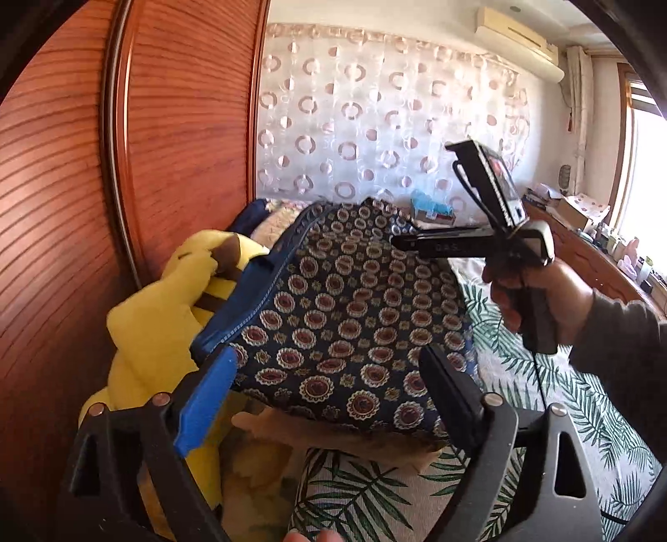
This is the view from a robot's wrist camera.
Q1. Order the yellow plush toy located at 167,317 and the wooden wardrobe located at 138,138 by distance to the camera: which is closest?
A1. The yellow plush toy sits closer.

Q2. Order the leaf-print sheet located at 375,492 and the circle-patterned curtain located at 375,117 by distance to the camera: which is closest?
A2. The leaf-print sheet sits closer.

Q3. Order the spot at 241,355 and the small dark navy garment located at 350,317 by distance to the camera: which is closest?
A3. The spot at 241,355 sits closer.

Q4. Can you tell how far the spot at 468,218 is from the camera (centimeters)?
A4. The depth is 182.2 centimeters.

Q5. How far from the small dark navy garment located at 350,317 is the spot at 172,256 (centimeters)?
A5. Straight line: 37.8 centimeters.

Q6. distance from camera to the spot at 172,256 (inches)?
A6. The spot at 172,256 sits about 15.7 inches away.

